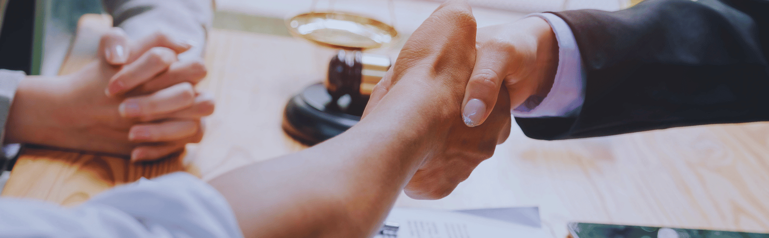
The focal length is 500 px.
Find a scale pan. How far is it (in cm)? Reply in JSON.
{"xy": [341, 30], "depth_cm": 60.3}
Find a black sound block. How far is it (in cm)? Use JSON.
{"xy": [317, 116], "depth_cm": 46.5}
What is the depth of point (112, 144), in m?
0.41
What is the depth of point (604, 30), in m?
0.43
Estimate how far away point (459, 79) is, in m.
0.40
